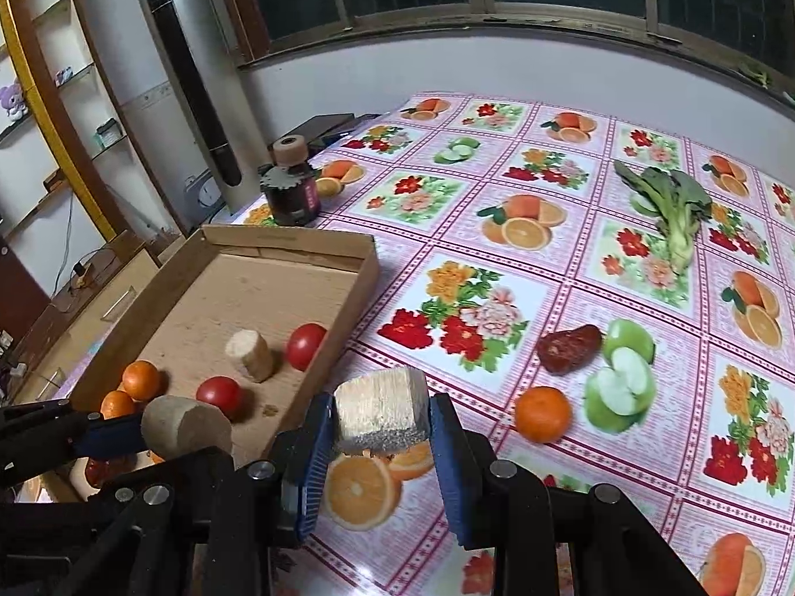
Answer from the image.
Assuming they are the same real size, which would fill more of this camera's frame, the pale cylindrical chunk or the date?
The pale cylindrical chunk
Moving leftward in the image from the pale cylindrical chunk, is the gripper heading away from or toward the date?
Away from
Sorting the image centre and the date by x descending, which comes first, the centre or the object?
The object
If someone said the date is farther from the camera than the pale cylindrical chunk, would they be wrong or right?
Right
